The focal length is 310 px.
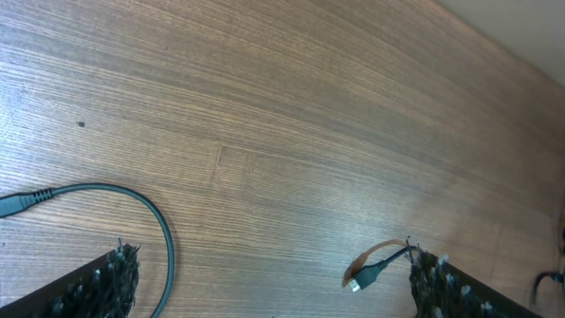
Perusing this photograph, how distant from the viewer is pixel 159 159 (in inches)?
11.04

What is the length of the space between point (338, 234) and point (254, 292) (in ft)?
0.385

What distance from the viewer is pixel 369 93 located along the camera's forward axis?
15.23 inches

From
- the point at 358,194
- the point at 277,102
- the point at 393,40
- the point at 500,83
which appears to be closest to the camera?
the point at 277,102

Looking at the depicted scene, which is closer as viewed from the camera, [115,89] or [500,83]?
[115,89]

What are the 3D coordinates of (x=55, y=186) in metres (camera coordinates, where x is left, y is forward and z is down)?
(0.185, 0.246, 0.022)

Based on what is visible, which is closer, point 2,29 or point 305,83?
point 2,29

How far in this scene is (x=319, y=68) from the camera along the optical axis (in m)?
0.356

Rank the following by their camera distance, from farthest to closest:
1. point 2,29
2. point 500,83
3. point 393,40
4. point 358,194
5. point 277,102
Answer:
point 500,83
point 393,40
point 358,194
point 277,102
point 2,29

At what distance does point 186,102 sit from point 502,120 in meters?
0.508

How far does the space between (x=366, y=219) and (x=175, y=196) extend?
0.229 metres

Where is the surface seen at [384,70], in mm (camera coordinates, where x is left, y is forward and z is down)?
(-132, 398, -114)

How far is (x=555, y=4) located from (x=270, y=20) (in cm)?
39.0

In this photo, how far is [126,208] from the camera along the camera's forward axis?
0.880ft

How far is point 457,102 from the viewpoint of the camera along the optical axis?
1.512ft

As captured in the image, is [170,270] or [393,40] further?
[393,40]

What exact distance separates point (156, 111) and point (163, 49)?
58mm

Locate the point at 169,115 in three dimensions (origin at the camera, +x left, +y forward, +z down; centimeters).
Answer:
(10.5, 28.4, -4.1)

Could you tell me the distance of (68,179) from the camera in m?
0.250

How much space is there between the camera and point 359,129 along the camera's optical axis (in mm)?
380

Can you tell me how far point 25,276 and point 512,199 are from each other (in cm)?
65.6

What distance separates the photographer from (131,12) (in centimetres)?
27.1

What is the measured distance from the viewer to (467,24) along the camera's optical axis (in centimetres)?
47.3
